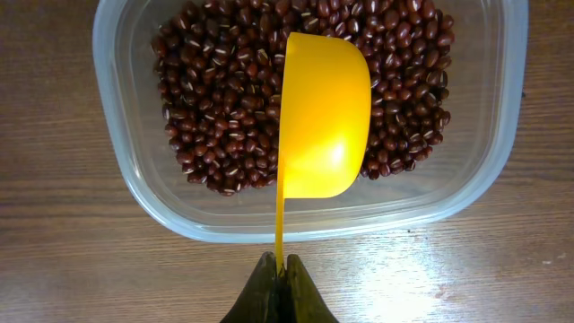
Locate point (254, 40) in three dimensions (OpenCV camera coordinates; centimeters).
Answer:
(-1.4, -5.6, 13.5)

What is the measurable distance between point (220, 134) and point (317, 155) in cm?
6.1

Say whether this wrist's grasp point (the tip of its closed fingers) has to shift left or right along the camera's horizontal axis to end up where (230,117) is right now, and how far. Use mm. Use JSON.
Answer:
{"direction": "left", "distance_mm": 26}

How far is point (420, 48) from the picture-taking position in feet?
0.446

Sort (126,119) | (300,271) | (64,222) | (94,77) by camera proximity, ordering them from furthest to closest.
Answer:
(64,222)
(94,77)
(126,119)
(300,271)

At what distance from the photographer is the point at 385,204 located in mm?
203

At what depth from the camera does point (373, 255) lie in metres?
0.214

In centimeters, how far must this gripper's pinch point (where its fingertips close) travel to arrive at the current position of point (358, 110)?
5.8

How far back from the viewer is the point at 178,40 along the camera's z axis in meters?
0.130

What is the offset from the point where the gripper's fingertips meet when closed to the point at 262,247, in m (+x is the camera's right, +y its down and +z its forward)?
(-0.016, 0.028, 0.116)

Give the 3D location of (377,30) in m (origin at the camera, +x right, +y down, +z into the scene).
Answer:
(0.044, -0.061, 0.136)

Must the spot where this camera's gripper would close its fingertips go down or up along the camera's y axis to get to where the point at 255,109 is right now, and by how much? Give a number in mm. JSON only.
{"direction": "up", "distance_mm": 59}

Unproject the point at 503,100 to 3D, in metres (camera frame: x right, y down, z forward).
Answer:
(0.139, -0.039, 0.183)

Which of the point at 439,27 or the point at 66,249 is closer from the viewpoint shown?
the point at 439,27

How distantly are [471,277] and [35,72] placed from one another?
0.333m

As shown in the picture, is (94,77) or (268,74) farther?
(94,77)

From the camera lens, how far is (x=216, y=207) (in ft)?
0.665

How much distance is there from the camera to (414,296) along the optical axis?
0.733 feet

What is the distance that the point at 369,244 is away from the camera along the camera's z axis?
0.212 metres

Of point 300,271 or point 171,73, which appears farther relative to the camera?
point 171,73

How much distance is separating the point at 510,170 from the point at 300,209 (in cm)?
14.8

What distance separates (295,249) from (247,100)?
0.400 feet

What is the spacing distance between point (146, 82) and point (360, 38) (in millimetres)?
130

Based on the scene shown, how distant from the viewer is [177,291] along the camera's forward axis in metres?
0.219

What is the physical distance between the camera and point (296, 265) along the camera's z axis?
81 mm

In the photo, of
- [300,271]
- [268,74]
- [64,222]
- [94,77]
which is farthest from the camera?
[64,222]

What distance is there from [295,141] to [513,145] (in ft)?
0.590
